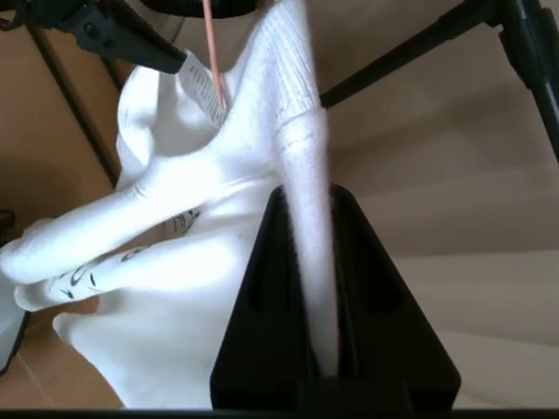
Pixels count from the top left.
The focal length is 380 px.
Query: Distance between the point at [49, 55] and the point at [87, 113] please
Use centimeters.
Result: 19.1 cm
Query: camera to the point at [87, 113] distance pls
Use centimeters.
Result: 113.4 cm from the camera.
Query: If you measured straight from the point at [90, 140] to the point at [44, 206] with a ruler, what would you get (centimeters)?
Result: Estimated: 23.6 cm.
